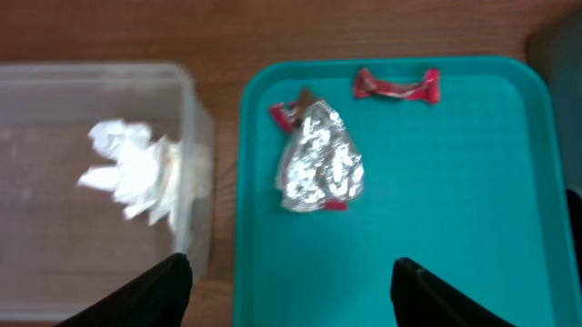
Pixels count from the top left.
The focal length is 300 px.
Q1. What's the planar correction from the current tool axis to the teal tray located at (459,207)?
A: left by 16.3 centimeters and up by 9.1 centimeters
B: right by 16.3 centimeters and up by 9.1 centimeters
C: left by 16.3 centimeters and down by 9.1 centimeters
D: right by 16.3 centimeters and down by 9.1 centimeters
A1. D

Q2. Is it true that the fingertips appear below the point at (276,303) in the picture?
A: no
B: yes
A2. A

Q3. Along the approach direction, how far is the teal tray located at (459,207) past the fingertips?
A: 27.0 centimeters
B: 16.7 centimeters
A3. B

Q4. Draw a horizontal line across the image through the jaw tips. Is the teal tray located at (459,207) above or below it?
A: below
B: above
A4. B

